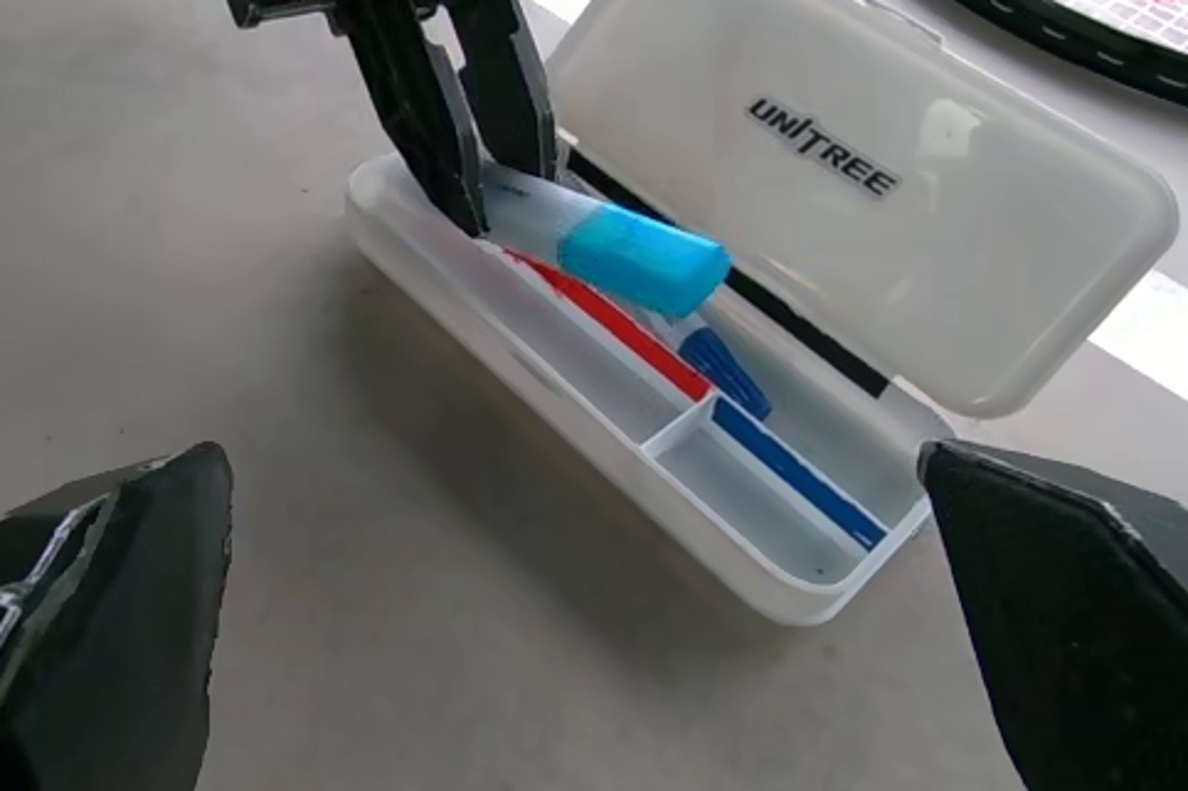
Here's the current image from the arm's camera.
### Does the blue-capped marker located at [661, 267] fit in 5 cm of space side to side?
(A) No
(B) Yes
(B) Yes

### In the real world, how long is the blue-capped marker located at [661, 267]?
(A) 13.0 cm
(B) 6.8 cm
(B) 6.8 cm

